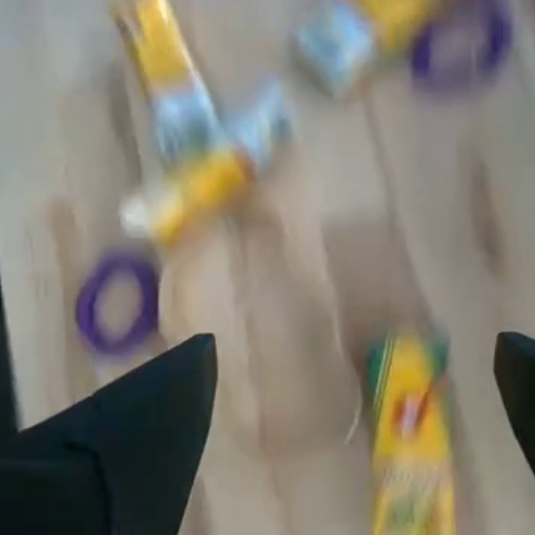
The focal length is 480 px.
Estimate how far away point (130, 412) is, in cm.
6.7
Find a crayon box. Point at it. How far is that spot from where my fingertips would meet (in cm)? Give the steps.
Where the fingertips would meet: pixel (368, 348), depth ≈ 10.9 cm
Crayon box: pixel (407, 431), depth ≈ 21.3 cm
Ahead = object depth − fingertip depth = 21.3 − 10.9 = 10.4 cm
Right of the fingertips ≈ 2.8 cm
Down from the fingertips ≈ 5.5 cm
Total distance = √(ahead² + right² + down²) = √(10.4² + 2.8² + 5.5²) = 12.1 cm
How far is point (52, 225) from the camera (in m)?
0.270
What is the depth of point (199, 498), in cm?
24.3
